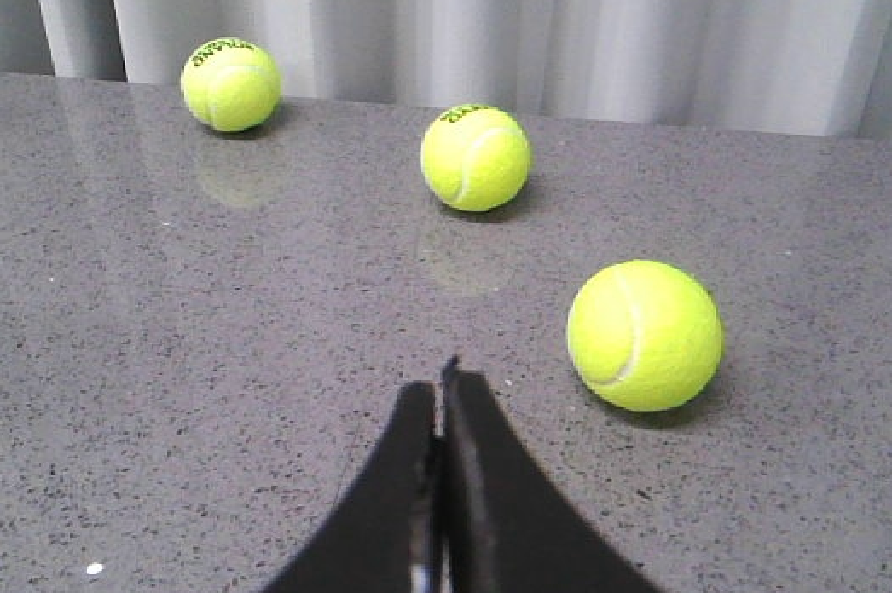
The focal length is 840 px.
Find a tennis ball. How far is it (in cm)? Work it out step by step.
Pixel: (645, 328)
Edge pixels: (567, 335), (724, 335)
Apparent size = 724 − 567 = 157 px
Physical size ≈ 6.7 cm
Distance from the camera = focal length × physical size / apparent size = 840 × 6.7 / 157 = 35.8 cm
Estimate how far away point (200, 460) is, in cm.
35.4
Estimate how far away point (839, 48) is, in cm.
60.7
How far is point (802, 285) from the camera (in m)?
0.47
